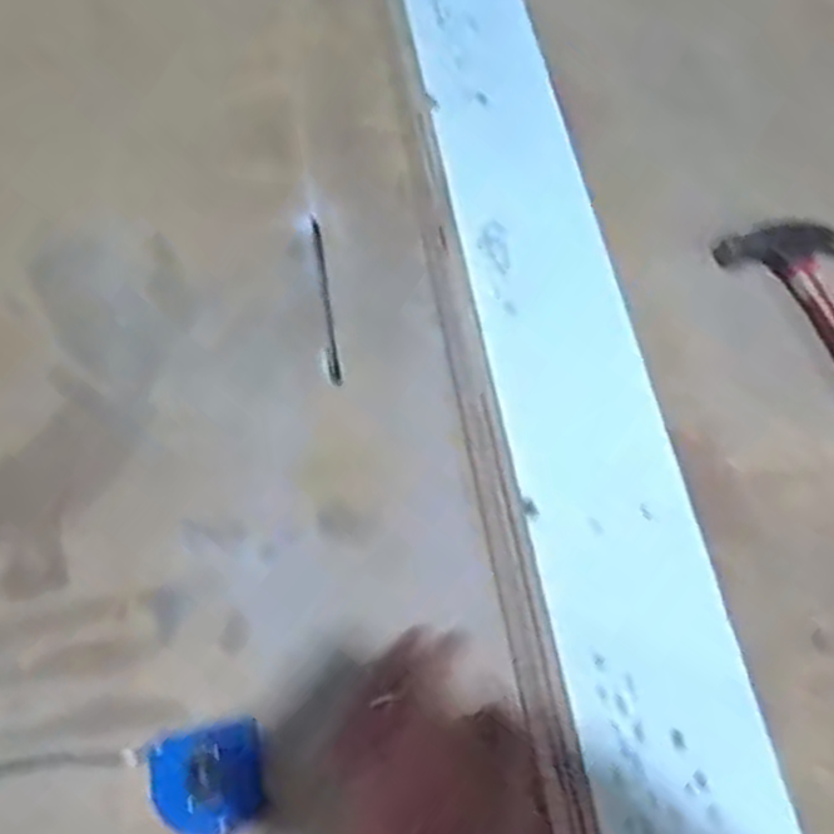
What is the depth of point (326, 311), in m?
0.800
